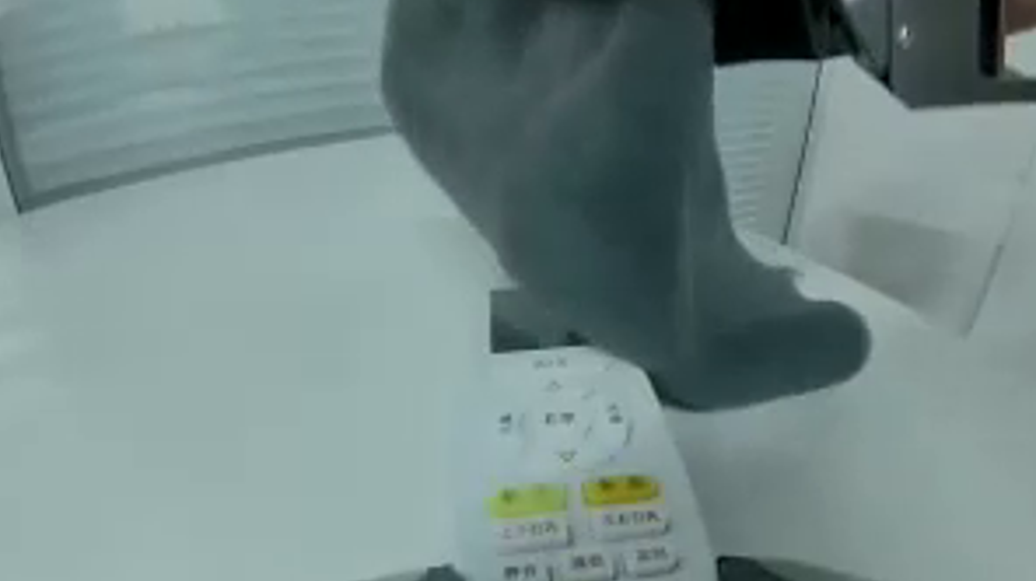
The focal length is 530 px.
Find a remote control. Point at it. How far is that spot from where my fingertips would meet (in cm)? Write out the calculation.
Where the fingertips would meet: at (622, 566), depth ≈ 11.0 cm
Remote control: at (586, 526), depth ≈ 9.6 cm
Ahead = object depth − fingertip depth = 9.6 − 11.0 = -1.4 cm
Right of the fingertips ≈ -0.8 cm
Down from the fingertips ≈ -1.5 cm
Distance = √(ahead² + right² + down²) = √((-1.4)² + (-0.8)² + (-1.5)²) = 2.2 cm
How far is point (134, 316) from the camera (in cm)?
19.9
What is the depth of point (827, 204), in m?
0.812
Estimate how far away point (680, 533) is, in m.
0.095
